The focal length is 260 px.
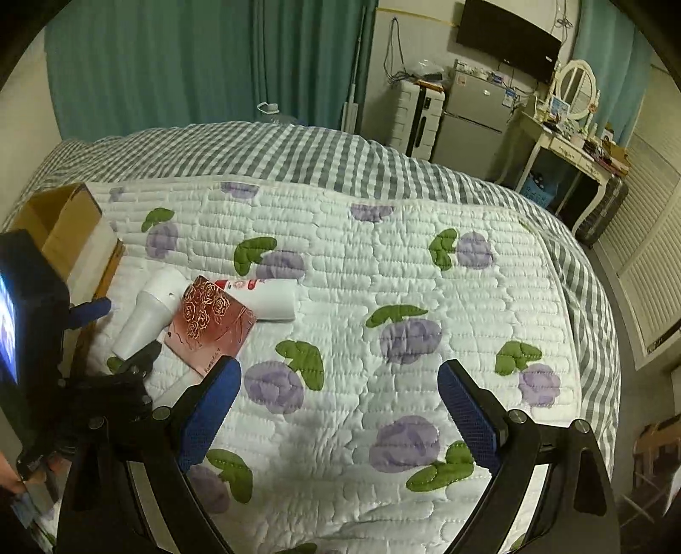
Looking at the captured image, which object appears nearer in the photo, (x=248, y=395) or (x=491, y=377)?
(x=491, y=377)

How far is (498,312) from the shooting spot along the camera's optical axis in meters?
0.190

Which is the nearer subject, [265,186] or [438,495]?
[438,495]

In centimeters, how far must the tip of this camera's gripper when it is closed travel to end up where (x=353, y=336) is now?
8.3

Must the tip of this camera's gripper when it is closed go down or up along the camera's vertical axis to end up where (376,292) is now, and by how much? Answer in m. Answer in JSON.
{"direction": "up", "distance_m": 0.031}

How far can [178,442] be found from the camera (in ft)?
0.180

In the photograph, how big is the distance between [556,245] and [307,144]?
344 millimetres

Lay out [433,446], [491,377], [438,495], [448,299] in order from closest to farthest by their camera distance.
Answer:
[438,495] → [433,446] → [491,377] → [448,299]

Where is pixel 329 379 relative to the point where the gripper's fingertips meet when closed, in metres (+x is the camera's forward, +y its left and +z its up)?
(0.063, 0.009, -0.034)

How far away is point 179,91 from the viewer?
90.4 centimetres

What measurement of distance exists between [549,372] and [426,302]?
0.406 ft

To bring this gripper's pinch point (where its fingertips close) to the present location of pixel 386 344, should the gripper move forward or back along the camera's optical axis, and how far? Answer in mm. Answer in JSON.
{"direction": "forward", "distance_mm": 69}

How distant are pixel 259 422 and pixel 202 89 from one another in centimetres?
173.1

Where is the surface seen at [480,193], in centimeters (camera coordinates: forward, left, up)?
(32.7, -20.3, 13.5)

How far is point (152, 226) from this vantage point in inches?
9.21

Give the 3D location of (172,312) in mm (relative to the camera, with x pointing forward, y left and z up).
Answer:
(193, 146, -22)

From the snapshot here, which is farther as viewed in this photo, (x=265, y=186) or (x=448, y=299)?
(x=265, y=186)

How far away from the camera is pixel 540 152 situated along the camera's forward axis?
50.11 inches

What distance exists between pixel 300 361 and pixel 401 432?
0.307ft

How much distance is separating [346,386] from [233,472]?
0.370 ft

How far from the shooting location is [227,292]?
0.643 feet

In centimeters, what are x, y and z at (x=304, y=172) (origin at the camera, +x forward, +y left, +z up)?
(28.0, 4.2, 13.0)

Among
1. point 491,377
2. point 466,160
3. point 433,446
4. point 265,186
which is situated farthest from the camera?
point 466,160

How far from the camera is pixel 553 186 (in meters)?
1.323

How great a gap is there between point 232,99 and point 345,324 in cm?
194.9

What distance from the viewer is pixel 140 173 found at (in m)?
0.273

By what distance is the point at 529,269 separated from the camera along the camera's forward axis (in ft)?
0.697
